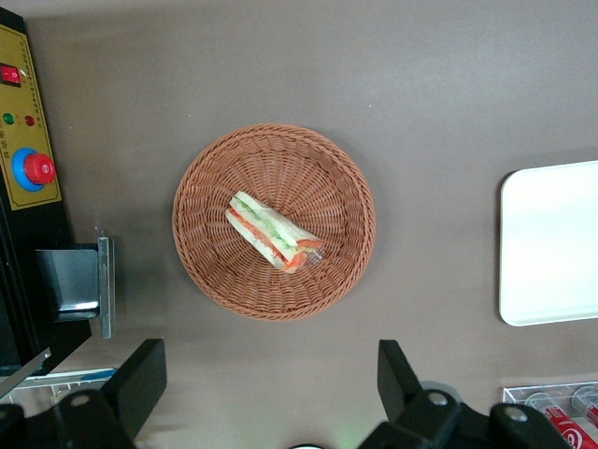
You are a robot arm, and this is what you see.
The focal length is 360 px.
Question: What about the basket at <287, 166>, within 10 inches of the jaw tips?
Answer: No

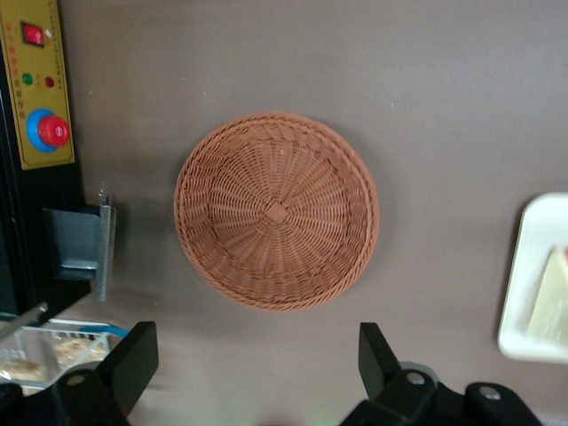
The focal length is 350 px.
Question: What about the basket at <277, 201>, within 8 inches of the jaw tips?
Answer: No

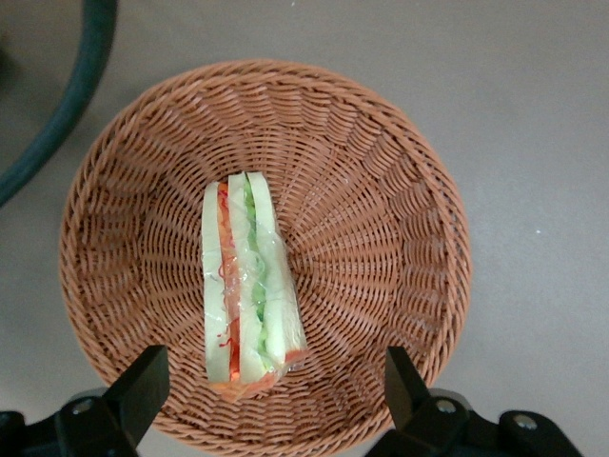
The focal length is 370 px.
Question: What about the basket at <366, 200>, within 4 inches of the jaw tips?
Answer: No

